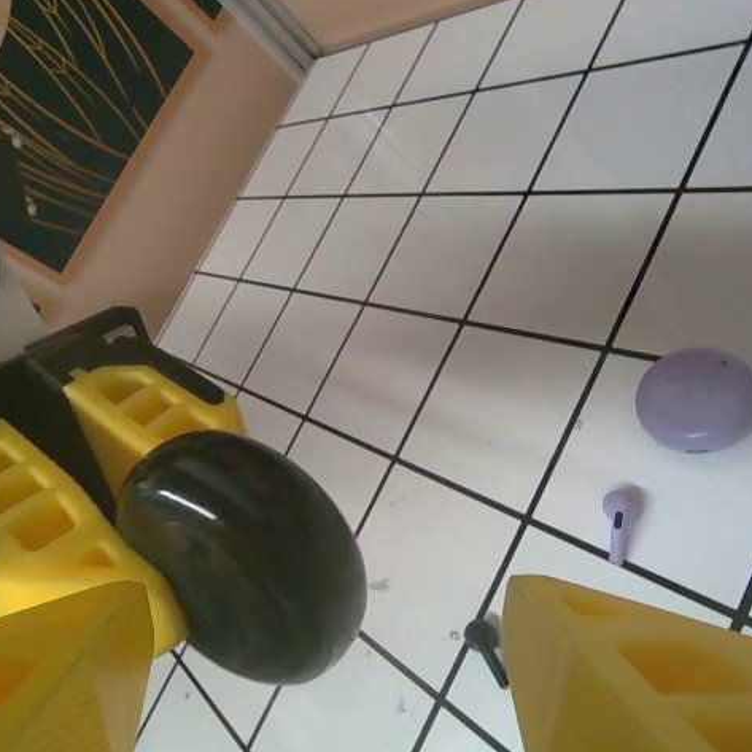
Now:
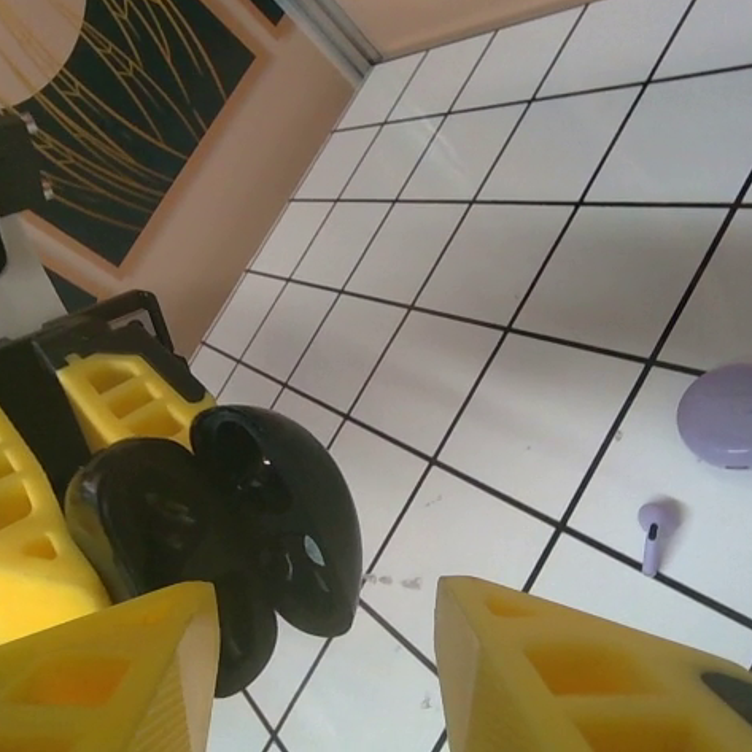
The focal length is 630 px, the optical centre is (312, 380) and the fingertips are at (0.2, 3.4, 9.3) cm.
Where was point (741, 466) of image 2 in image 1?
[701, 450]
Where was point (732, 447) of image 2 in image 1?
[690, 431]
